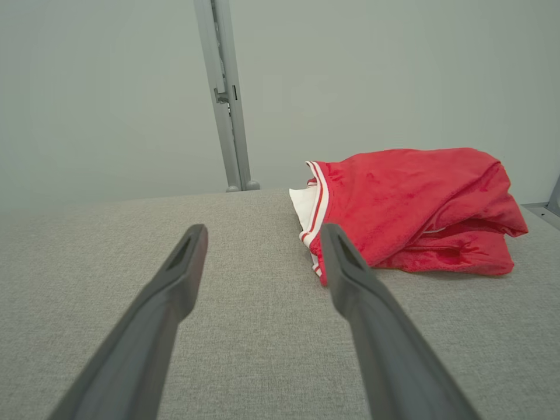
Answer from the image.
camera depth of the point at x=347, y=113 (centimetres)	73.3
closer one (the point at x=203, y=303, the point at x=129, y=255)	point at x=203, y=303
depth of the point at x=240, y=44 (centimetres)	64.3
